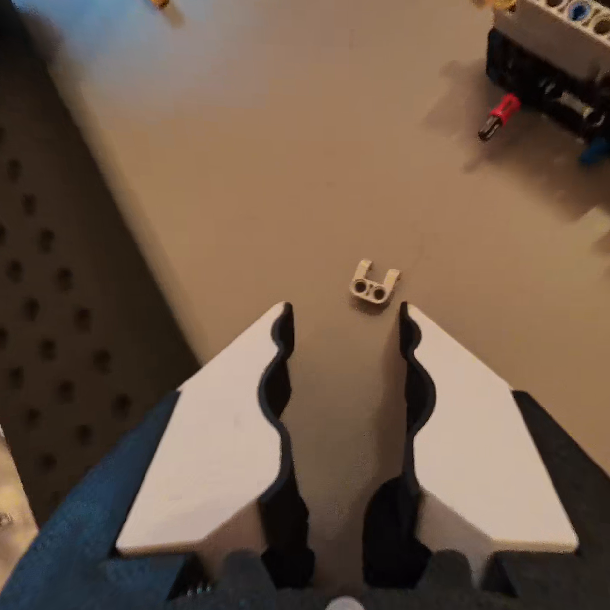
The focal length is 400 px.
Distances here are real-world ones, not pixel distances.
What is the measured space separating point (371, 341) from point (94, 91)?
0.665 ft

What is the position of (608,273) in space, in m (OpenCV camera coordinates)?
(0.106, -0.010, 0.127)

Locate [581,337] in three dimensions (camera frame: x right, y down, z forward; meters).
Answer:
(0.097, 0.012, 0.126)

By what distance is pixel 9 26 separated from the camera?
24.8 centimetres

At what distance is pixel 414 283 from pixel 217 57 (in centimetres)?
14.9

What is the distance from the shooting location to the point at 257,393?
0.092m

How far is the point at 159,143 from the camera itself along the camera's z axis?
0.710ft

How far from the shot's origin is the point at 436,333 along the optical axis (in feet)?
0.362

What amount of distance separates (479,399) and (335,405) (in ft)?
0.256

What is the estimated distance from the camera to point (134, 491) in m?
0.071

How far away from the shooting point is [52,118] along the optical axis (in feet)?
0.729

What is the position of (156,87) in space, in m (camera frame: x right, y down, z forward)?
(-0.071, -0.105, 0.224)

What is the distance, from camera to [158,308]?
18.4 centimetres

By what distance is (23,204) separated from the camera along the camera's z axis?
209 mm

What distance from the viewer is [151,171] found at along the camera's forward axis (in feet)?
0.706
